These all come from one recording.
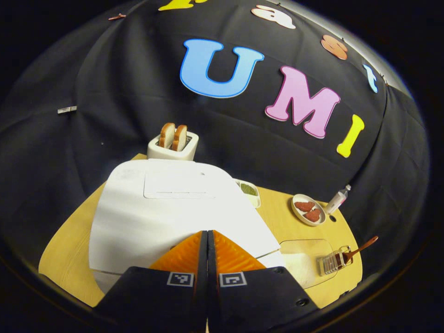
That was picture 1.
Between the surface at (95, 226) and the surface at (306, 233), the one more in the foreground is the surface at (95, 226).
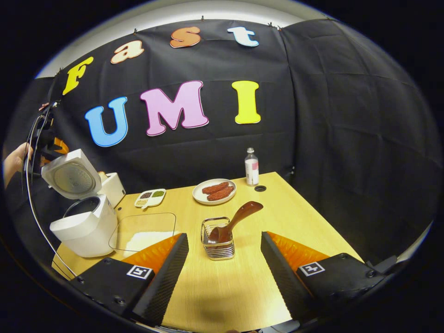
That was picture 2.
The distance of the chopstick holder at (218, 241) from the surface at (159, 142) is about 27 inches.
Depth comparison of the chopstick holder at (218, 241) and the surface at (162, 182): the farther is the surface at (162, 182).
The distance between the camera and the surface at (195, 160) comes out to 34 inches.
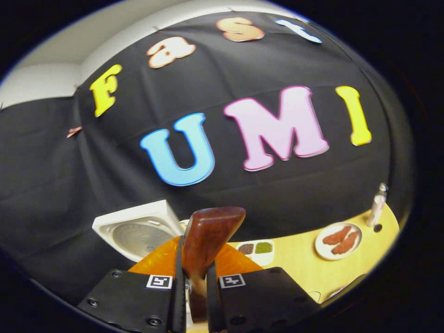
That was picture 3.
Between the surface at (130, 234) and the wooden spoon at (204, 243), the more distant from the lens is the surface at (130, 234).
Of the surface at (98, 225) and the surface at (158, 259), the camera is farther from the surface at (98, 225).
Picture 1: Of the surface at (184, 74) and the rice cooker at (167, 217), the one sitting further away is the surface at (184, 74).
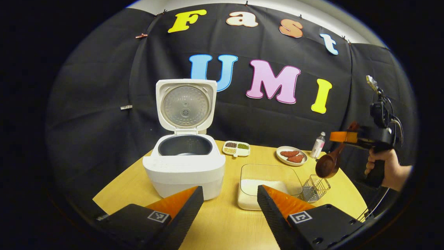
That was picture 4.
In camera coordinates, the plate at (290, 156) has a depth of 25 inches.
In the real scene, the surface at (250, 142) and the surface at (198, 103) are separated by 21 inches, point to point.
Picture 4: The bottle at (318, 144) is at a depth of 23 inches.
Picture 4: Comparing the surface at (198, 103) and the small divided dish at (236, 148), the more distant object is the small divided dish at (236, 148).
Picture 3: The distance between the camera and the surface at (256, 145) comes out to 22 inches.
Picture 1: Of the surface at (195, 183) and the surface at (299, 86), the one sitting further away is the surface at (299, 86).
